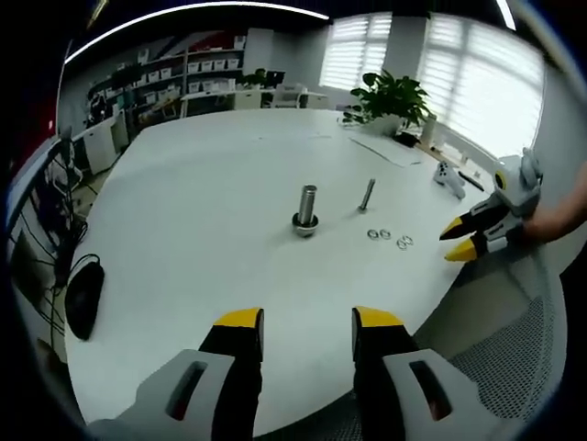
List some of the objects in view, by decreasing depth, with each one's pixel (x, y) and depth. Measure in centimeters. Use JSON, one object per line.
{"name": "white storage box", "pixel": [232, 63], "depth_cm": 321.9}
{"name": "black computer monitor", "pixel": [273, 78], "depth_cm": 279.7}
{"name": "green potted plant", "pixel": [257, 80], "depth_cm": 257.7}
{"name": "green potted plant", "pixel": [386, 100], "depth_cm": 75.7}
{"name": "white game controller", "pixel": [445, 174], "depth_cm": 49.5}
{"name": "large metal bolt", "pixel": [304, 223], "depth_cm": 25.4}

